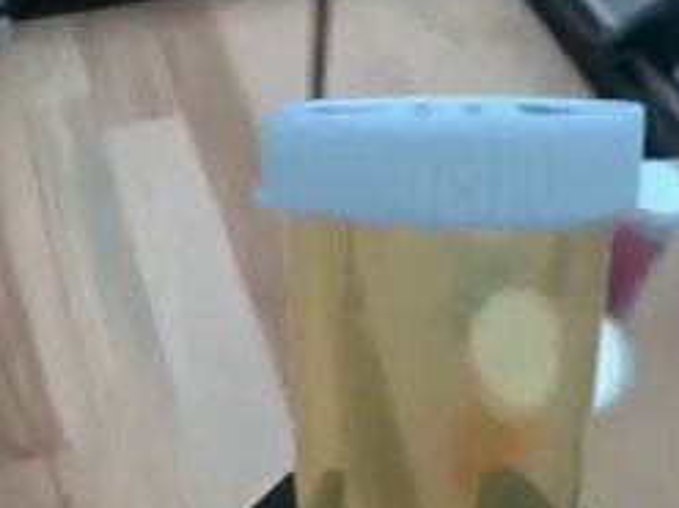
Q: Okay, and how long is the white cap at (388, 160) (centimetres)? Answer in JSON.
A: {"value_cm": 2.8}
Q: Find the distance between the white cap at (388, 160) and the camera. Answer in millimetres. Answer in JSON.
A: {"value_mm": 64}
